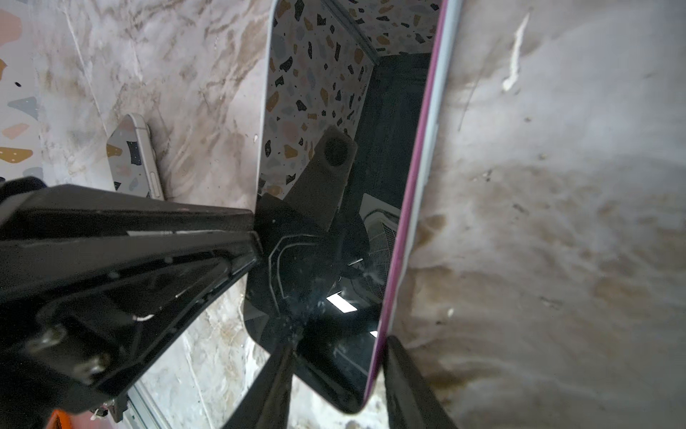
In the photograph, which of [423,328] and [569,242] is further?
[423,328]

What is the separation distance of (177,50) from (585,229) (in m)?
0.22

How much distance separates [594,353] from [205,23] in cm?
21.4

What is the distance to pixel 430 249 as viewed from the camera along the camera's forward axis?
86 millimetres

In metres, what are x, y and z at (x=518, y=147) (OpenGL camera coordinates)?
(0.052, 0.018, -0.070)

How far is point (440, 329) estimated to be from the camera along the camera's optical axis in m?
0.09

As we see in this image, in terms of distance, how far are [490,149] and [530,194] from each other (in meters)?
0.02

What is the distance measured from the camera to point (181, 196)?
0.565 feet

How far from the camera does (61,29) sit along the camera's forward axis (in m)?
0.28

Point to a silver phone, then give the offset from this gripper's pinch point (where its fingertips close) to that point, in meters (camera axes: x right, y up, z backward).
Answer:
(131,156), offset (-0.158, 0.091, -0.090)

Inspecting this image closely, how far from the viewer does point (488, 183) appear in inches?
2.93

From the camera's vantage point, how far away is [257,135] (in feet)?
0.41

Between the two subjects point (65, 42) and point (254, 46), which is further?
point (65, 42)

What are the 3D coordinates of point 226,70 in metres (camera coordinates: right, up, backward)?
(-0.062, 0.073, -0.133)

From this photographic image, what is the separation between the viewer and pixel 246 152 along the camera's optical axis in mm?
131

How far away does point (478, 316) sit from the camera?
0.08 m

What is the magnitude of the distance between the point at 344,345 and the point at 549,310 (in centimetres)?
6.7

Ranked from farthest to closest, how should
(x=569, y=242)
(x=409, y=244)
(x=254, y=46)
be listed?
(x=254, y=46) → (x=409, y=244) → (x=569, y=242)
